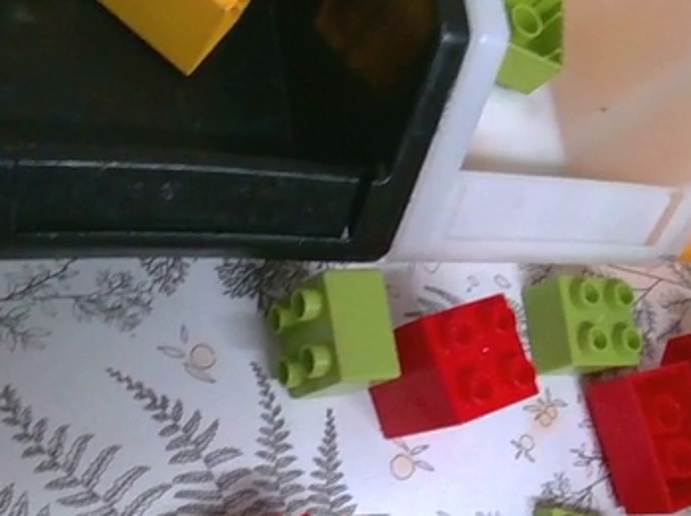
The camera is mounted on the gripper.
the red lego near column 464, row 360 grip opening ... 31 mm
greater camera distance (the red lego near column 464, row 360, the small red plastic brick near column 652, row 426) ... the small red plastic brick
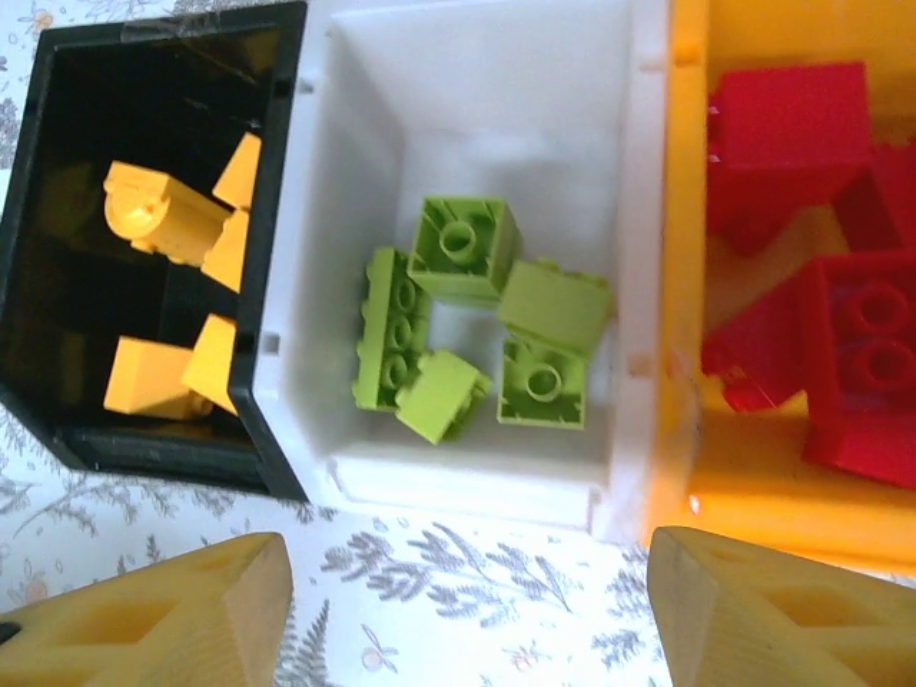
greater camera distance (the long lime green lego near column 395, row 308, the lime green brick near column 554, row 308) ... the long lime green lego
